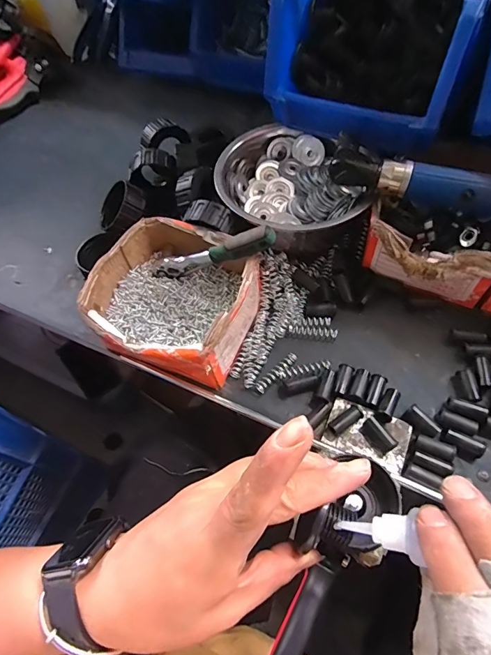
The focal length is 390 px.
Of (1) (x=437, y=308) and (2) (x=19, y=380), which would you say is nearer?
(1) (x=437, y=308)

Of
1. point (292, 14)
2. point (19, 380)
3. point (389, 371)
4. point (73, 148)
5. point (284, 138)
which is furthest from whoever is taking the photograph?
point (19, 380)

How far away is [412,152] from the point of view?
0.44m

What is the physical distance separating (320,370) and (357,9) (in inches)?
15.89

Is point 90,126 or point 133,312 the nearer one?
point 133,312

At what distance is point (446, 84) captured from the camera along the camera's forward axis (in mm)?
387

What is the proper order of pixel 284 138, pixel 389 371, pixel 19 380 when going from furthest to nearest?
pixel 19 380 > pixel 284 138 > pixel 389 371

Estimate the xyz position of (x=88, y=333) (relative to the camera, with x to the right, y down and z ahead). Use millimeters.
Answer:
(-180, 9, 445)

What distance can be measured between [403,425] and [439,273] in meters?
0.16

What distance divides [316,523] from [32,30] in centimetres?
87.3

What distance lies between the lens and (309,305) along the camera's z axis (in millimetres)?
434

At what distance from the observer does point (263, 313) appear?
1.410 ft

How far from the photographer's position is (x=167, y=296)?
1.435 feet

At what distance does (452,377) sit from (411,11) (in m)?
0.40

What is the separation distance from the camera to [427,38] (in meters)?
0.45

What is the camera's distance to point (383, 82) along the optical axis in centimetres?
47.2

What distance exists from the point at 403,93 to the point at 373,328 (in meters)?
0.28

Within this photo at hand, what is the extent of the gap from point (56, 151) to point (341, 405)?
1.915 ft

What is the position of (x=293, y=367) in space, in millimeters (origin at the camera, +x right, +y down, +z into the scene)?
(50, 43, 403)

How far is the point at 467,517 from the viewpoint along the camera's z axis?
15.8cm

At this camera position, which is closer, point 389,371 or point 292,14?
point 389,371

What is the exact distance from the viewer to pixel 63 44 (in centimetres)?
75.0

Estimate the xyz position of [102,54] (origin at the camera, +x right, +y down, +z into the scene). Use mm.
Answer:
(-257, -486, 730)
